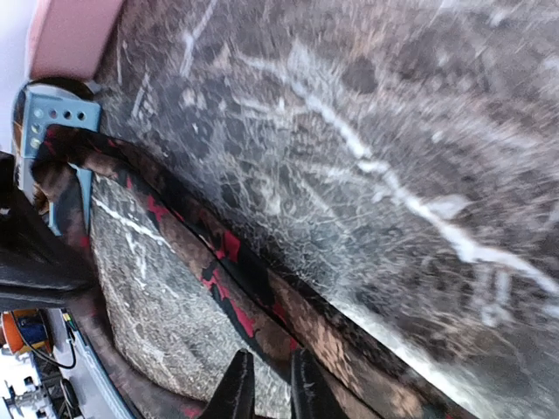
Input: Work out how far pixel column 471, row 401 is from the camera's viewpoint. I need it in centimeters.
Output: 8.2 cm.
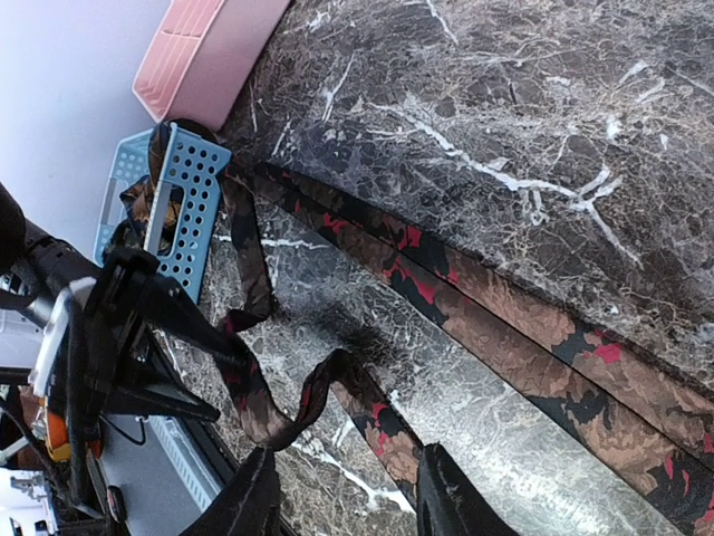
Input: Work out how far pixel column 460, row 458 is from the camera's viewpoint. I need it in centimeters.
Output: 20.6 cm.
